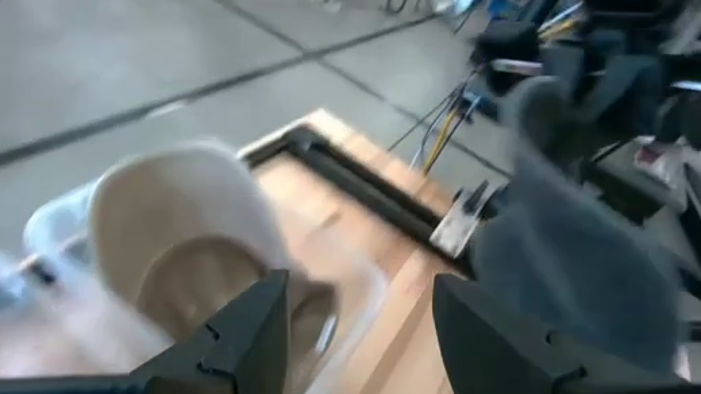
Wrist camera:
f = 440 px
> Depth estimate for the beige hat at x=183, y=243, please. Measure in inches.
15.7
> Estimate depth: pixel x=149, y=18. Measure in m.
2.701
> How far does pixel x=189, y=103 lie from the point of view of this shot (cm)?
218.7
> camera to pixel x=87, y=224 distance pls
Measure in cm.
34.2
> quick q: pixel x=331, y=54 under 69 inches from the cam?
No
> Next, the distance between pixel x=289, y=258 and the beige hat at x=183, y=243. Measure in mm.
103
